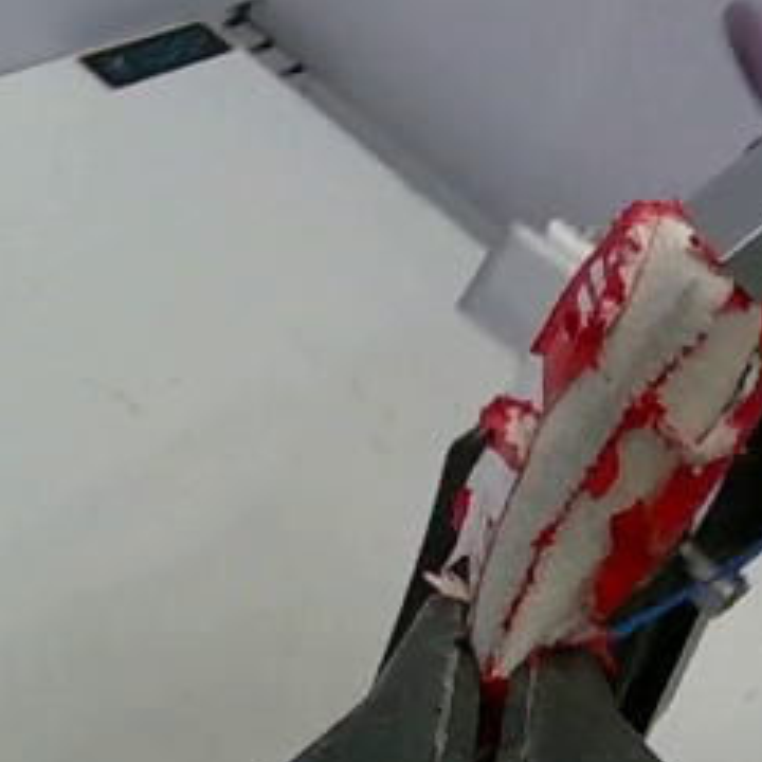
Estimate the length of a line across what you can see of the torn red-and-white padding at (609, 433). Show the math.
Physical size ≈ 4.5 cm
Edge pixels: (473, 653), (718, 260)
Size in the image = √((718 − 473)² + (653 − 260)²) = 463 px
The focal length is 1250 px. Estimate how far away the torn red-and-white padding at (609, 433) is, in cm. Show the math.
Distance from the camera = focal length × physical size / size in the image = 1250 × 4.5 / 463 = 12.1 cm
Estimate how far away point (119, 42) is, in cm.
80.5
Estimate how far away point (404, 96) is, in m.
0.88
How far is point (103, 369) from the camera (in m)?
0.64
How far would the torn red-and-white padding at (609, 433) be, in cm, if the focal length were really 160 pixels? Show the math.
Distance from the camera = focal length × physical size / size in the image = 160 × 4.5 / 463 = 1.6 cm
